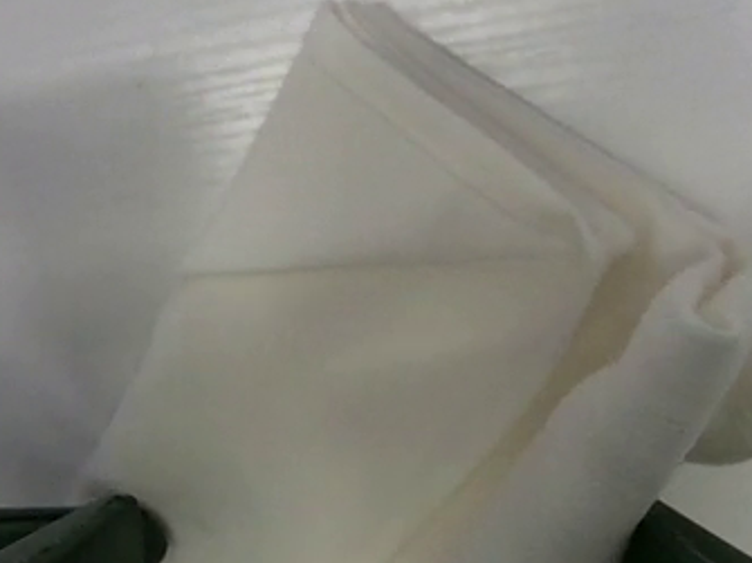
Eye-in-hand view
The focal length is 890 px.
Question: Is the white napkin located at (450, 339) still farther away than 2.3 centimetres along the line the tool tip is pointing?
Answer: Yes.

Question: Which way is the white napkin, left or right of the gripper jaws?
Answer: right

